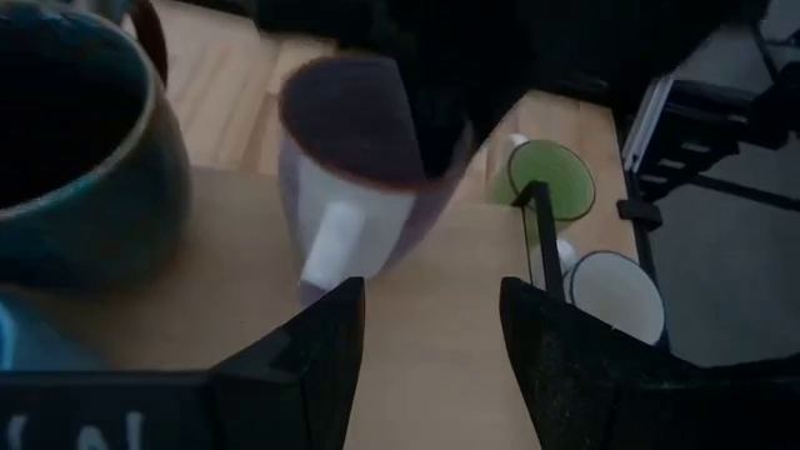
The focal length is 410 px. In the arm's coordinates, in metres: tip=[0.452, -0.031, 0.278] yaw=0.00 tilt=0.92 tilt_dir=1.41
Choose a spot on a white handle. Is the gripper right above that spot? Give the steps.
White handle: pixel (334, 244)
Where the gripper would land: (373, 389)
Offset right in the image ≈ -0.030 m
Offset up in the image ≈ 0.034 m
Image right, in the arm's axes = (cos(yaw), sin(yaw)) = (cos(0.00), sin(0.00)) = (1.000, 0.000)
Image up, in the arm's axes = (-sin(yaw), cos(yaw)) = (0.000, 1.000)
Move = offset right × image right + offset up × image up = -0.030 × (1.000, 0.000) + 0.034 × (0.000, 1.000) = (-0.030, 0.034) m
Target = tip + move = (0.452, -0.031) + (-0.030, 0.034) = (0.422, 0.003) m
Length of the move = √((-0.030)² + 0.034²) = 0.045 m
Lined up (within 0.02 m)? 0.045 ≥ 0.02, so no
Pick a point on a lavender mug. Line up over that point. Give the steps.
Lavender mug: pixel (365, 205)
Where the gripper would land: (373, 389)
Offset right in the image ≈ -0.020 m
Offset up in the image ≈ 0.044 m
Image right, in the arm's axes = (cos(yaw), sin(yaw)) = (cos(0.00), sin(0.00)) = (1.000, 0.000)
Image up, in the arm's axes = (-sin(yaw), cos(yaw)) = (0.000, 1.000)
Move = offset right × image right + offset up × image up = -0.020 × (1.000, 0.000) + 0.044 × (0.000, 1.000) = (-0.020, 0.044) m
Target = tip + move = (0.452, -0.031) + (-0.020, 0.044) = (0.432, 0.013) m
Length of the move = √((-0.020)² + 0.044²) = 0.048 m
Lined up before the move (within 0.02 m)? 0.048 ≥ 0.02, so no
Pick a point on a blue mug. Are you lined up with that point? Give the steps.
Blue mug: pixel (56, 54)
Where the gripper would land: (373, 389)
Offset right in the image ≈ -0.149 m
Offset up in the image ≈ 0.106 m
Image right, in the arm's axes = (cos(yaw), sin(yaw)) = (cos(0.00), sin(0.00)) = (1.000, 0.000)
Image up, in the arm's axes = (-sin(yaw), cos(yaw)) = (0.000, 1.000)
Move = offset right × image right + offset up × image up = -0.149 × (1.000, 0.000) + 0.106 × (0.000, 1.000) = (-0.149, 0.106) m
Target = tip + move = (0.452, -0.031) + (-0.149, 0.106) = (0.303, 0.075) m
Length of the move = √((-0.149)² + 0.106²) = 0.183 m
Lined up (within 0.02 m)? 0.183 ≥ 0.02, so no
